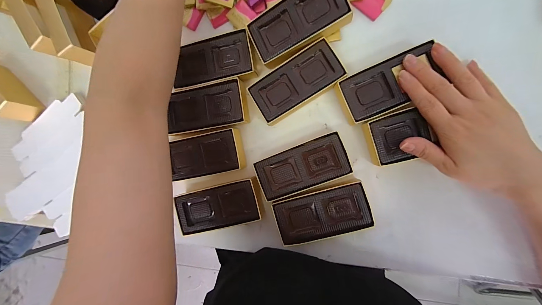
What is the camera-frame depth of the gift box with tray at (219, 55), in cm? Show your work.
Opposite edges: (176, 68), (251, 52)
Real span parallel to the image plane ≈ 10.3 cm
Apparent span = √((251 − 176)² + (68 − 52)²) = 77 px
Focal length ≈ 230 px
Depth = focal length × real span / apparent span = 230 × 10.3 / 77 = 30.8 cm
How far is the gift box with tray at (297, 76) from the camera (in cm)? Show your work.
Opposite edges: (257, 107), (336, 54)
Real span parallel to the image plane ≈ 12.2 cm
Apparent span = √((336 − 257)² + (107 − 54)²) = 95 px
Depth = focal length × real span / apparent span = 230 × 12.2 / 95 = 29.5 cm
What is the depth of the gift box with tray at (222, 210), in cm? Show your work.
Opposite edges: (177, 217), (256, 199)
Real span parallel to the image plane ≈ 11.3 cm
Apparent span = √((256 − 177)² + (217 − 199)²) = 81 px
Depth = focal length × real span / apparent span = 230 × 11.3 / 81 = 32.1 cm
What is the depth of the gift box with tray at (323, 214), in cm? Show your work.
Opposite edges: (277, 227), (369, 203)
Real span parallel to the image plane ≈ 12.2 cm
Apparent span = √((369 − 277)² + (227 − 203)²) = 95 px
Depth = focal length × real span / apparent span = 230 × 12.2 / 95 = 29.5 cm
